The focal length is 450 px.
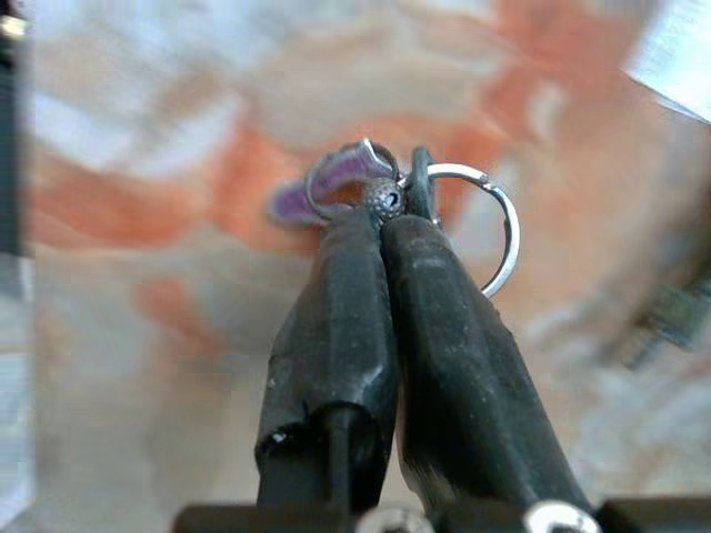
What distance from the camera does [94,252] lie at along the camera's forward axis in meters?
0.13

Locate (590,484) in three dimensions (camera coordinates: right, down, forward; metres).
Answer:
(0.106, 0.103, 0.198)

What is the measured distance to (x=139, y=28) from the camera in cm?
10.7

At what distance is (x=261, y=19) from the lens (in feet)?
0.35

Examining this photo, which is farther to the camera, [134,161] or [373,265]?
[134,161]

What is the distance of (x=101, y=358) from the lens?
0.15 metres

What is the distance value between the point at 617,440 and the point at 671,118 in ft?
0.43

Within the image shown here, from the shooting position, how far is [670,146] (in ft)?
0.42

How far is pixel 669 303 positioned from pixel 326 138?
0.13 meters

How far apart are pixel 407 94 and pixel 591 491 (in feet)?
0.64

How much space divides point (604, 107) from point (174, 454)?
190 millimetres

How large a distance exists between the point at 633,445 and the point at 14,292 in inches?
9.42

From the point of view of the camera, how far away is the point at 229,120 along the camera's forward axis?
118mm

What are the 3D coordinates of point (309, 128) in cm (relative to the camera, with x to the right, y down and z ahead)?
(-1.2, -3.4, 11.8)

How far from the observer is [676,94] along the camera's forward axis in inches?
4.77

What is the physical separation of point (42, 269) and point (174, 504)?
117mm

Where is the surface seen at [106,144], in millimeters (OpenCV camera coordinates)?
(-66, -29, 119)

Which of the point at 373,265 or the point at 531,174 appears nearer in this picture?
the point at 373,265

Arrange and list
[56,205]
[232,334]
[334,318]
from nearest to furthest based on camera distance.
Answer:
1. [334,318]
2. [56,205]
3. [232,334]

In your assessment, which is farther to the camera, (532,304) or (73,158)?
(532,304)

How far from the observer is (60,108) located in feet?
0.37

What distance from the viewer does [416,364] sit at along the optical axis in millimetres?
59

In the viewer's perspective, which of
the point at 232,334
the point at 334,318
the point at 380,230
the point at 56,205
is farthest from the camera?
the point at 232,334
